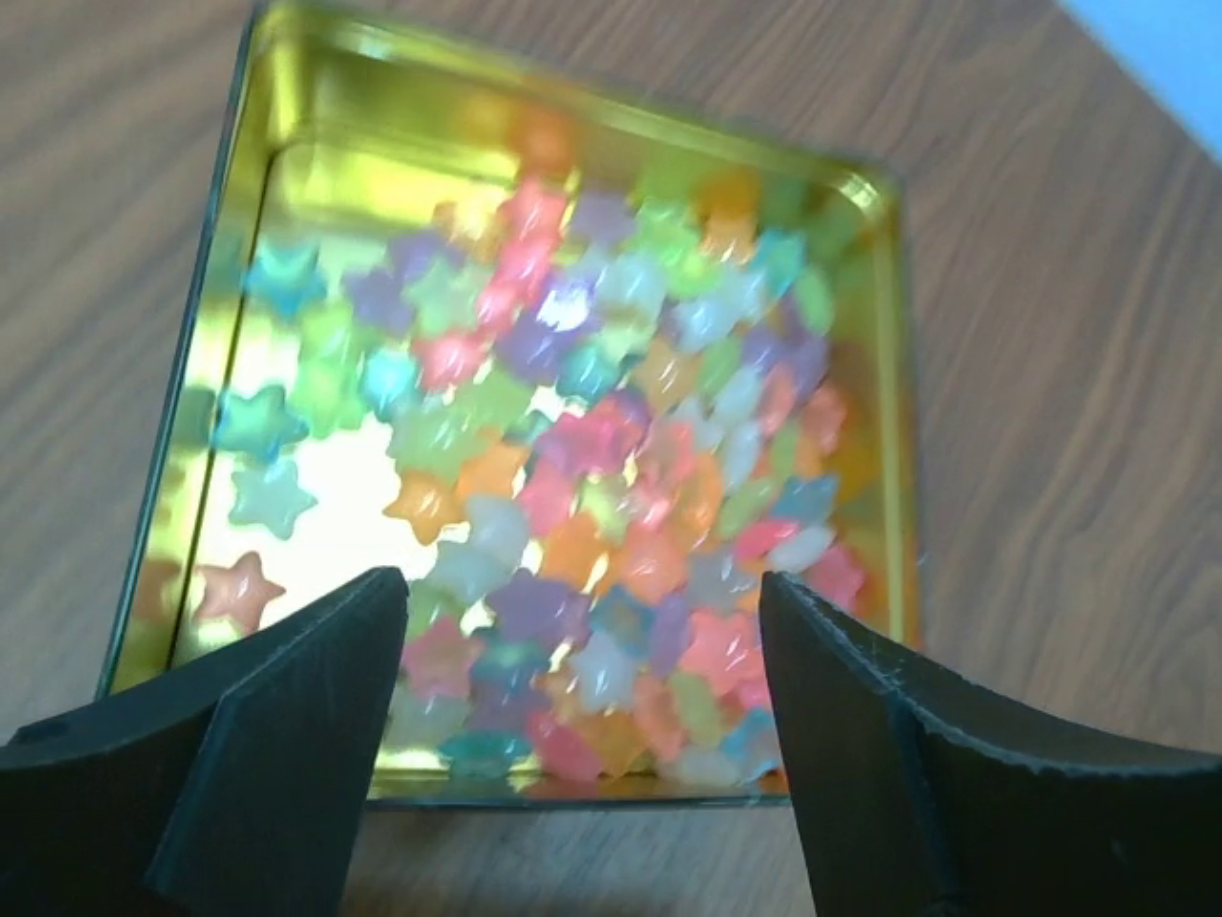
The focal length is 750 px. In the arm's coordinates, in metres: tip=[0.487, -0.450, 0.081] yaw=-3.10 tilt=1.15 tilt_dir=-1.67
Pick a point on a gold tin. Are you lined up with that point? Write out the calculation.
Gold tin: at (554, 119)
Going straight down, the gripper lands at: (537, 608)
Gap right in the picture ≈ -0.004 m
Gap up in the picture ≈ 0.130 m
Picture right, in the arm's axes = (cos(yaw), sin(yaw)) = (cos(-3.10), sin(-3.10)) = (-0.999, -0.042)
Picture up, in the arm's axes = (-sin(yaw), cos(yaw)) = (0.042, -0.999)
Move = gap right × picture right + gap up × picture up = -0.004 × (-0.999, -0.042) + 0.130 × (0.042, -0.999) = (0.009, -0.130) m
New position = tip + move = (0.487, -0.450) + (0.009, -0.130) = (0.496, -0.580) m
Length of the move = √(0.009² + (-0.130)²) = 0.130 m
Lined up (within 0.02 m)? 0.130 ≥ 0.02, so no
